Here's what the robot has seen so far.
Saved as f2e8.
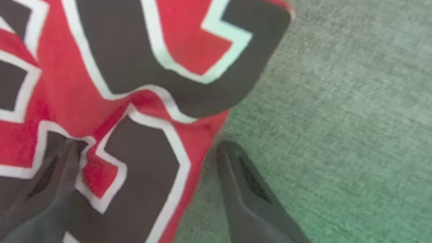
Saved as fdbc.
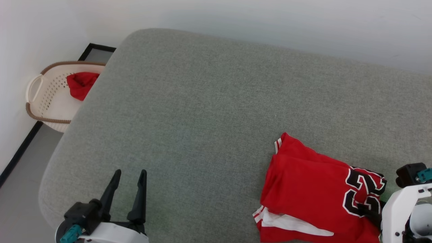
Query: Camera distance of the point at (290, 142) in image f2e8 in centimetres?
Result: 9.8 cm
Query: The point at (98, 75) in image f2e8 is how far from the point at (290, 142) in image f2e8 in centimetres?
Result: 5.2 cm
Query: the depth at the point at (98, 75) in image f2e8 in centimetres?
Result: 7.6 cm
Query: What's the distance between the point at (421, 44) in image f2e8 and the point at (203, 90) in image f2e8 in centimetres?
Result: 5.6 cm
